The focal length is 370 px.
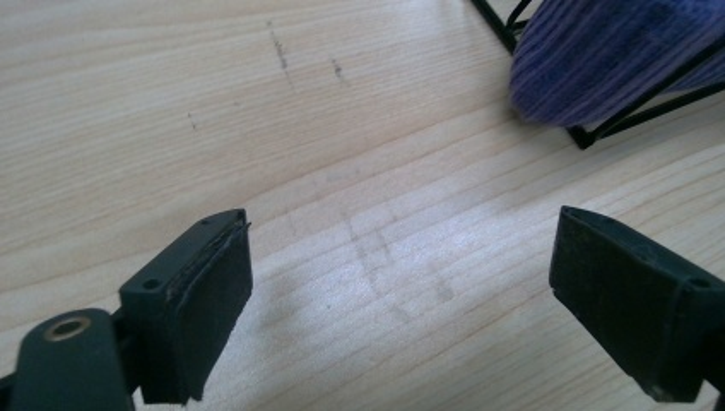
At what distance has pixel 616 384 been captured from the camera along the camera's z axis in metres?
0.115

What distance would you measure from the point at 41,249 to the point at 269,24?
126 millimetres

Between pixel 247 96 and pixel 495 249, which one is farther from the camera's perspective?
pixel 247 96

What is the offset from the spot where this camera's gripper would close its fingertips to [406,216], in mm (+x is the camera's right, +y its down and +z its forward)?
(6, -2, 23)

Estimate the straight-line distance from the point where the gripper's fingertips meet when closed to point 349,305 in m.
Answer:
0.033

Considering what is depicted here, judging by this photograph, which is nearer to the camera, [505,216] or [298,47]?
[505,216]

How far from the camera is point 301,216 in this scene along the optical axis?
0.442 feet

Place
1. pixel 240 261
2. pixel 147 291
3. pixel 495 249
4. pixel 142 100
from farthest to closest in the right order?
1. pixel 142 100
2. pixel 495 249
3. pixel 240 261
4. pixel 147 291

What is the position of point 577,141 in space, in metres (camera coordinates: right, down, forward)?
(0.087, -0.026, 0.148)

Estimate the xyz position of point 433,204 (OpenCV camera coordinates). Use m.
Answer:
(0.027, 0.000, 0.138)

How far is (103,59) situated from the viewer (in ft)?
0.522

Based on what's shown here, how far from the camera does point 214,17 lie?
0.169 m

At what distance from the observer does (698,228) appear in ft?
0.443

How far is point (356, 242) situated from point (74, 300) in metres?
0.096

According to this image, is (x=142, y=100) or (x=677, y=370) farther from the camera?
(x=142, y=100)

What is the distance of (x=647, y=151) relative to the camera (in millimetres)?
147

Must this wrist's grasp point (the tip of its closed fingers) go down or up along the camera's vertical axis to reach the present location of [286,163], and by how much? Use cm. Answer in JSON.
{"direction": "up", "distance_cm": 2.2}

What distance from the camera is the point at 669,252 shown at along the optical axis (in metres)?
0.071

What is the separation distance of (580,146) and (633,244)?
0.284 ft

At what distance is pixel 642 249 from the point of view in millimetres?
72

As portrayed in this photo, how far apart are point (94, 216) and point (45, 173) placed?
29 millimetres

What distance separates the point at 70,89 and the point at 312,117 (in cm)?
10.2

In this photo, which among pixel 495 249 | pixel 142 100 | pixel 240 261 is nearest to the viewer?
pixel 240 261

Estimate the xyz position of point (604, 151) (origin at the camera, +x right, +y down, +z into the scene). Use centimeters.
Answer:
(9.7, -2.1, 14.7)

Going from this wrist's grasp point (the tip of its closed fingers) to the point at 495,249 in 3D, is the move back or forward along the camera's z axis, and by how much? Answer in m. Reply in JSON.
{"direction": "forward", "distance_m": 0.019}

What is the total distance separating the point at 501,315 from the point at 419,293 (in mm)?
28

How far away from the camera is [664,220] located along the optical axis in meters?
0.136
